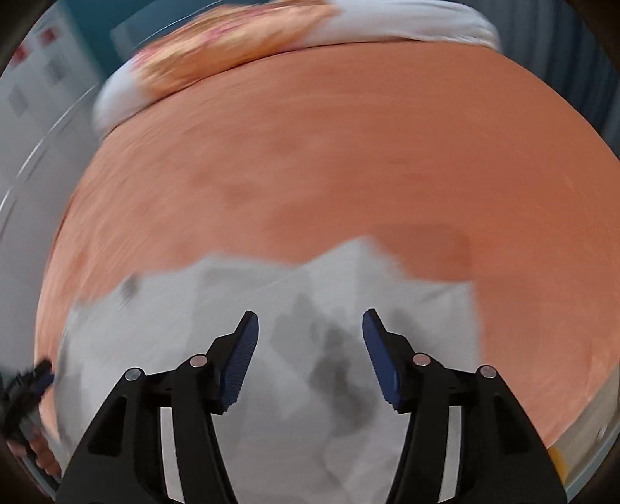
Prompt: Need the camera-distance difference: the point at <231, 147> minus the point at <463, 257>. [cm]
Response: 14.5 centimeters

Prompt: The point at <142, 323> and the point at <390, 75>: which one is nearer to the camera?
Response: The point at <142, 323>

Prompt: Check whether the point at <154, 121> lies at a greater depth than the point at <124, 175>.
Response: Yes

